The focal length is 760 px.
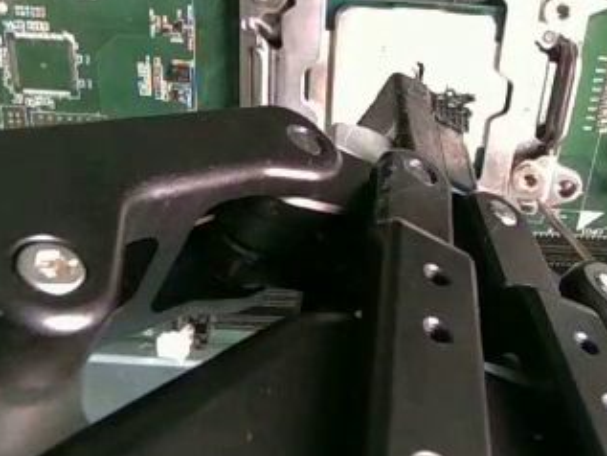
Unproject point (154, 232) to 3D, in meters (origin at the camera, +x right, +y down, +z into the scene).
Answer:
(-0.018, 0.000, 0.095)

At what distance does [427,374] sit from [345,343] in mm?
14

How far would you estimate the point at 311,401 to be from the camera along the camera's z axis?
0.079m

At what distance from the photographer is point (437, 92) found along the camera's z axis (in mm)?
184

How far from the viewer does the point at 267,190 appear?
4.20 inches

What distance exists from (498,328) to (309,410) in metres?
0.037

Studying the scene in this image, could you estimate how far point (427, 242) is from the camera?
0.329ft

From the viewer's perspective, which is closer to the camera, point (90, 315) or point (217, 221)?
point (90, 315)

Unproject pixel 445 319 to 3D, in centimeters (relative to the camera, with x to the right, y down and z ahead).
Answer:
(1.6, 1.0, 8.6)

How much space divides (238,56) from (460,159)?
7.5cm

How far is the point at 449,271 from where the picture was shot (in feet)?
0.314

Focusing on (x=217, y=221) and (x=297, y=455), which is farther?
(x=217, y=221)

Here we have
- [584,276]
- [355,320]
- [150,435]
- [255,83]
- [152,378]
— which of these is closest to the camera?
[150,435]

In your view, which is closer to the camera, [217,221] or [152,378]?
[217,221]

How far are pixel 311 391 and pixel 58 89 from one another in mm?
145

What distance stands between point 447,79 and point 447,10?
0.056 ft

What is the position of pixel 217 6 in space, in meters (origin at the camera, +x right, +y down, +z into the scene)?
(-0.021, -0.054, 0.183)

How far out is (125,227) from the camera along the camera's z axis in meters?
0.087

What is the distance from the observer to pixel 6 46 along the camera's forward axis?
0.193m

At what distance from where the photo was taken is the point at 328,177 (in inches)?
4.39

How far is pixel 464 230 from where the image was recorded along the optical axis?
120 millimetres

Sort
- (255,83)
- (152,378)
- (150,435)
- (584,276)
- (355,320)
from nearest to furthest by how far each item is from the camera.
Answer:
(150,435), (355,320), (584,276), (255,83), (152,378)

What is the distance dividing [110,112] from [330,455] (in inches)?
5.81
